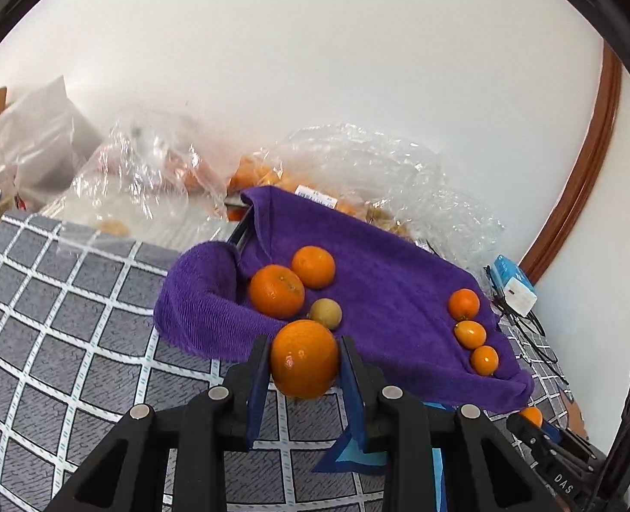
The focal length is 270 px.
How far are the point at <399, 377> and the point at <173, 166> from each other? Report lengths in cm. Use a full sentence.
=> The point at <399, 377> and the point at <173, 166> are 28.3 cm apart.
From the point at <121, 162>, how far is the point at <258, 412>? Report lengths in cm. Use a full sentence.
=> The distance from the point at <121, 162> to the point at <258, 412> is 26.6 cm.
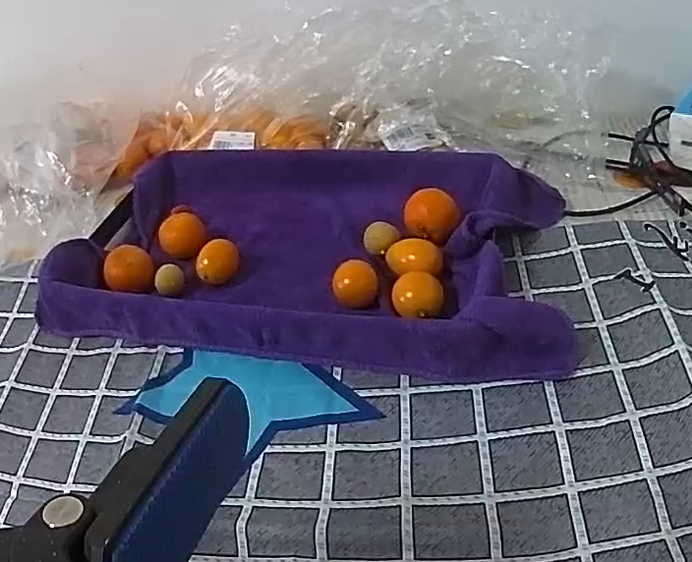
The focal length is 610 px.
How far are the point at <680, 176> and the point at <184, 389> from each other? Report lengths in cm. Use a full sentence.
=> The point at <680, 176> and the point at <184, 389> are 44.4 cm apart.
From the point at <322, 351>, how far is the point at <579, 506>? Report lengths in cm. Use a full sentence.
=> The distance from the point at <322, 351> to the point at <579, 506> is 17.8 cm.
